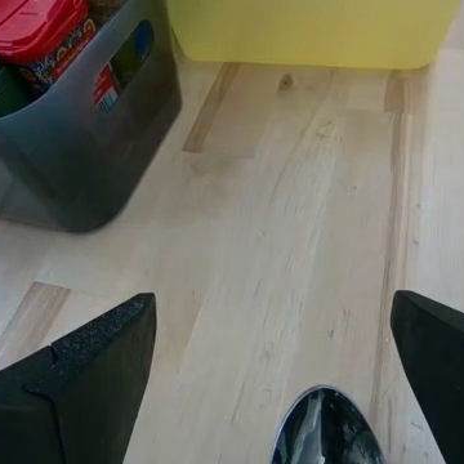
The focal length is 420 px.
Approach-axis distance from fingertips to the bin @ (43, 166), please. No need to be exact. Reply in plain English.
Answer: Counting only the direction the gripper points, the bin @ (43, 166) is ahead of the jaw tips by 8 centimeters.
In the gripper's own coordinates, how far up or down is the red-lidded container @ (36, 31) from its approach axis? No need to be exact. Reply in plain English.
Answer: In the tool frame, the vertical correction needed to align with the red-lidded container @ (36, 31) is 8 centimeters up.
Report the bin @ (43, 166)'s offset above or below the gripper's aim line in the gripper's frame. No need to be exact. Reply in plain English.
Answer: In the end effector's frame, the vertical correction needed to align with the bin @ (43, 166) is 2 centimeters up.
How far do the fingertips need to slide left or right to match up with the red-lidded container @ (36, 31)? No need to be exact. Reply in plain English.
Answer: With respect to the gripper tips, the lateral displacement of the red-lidded container @ (36, 31) is 9 centimeters left.
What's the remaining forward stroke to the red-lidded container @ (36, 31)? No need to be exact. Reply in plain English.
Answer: Depth-wise, along the approach, the red-lidded container @ (36, 31) lies in front of the fingers by 9 centimeters.
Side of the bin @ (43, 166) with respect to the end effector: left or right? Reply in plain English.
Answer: To center on the bin @ (43, 166), the arm must translate left.
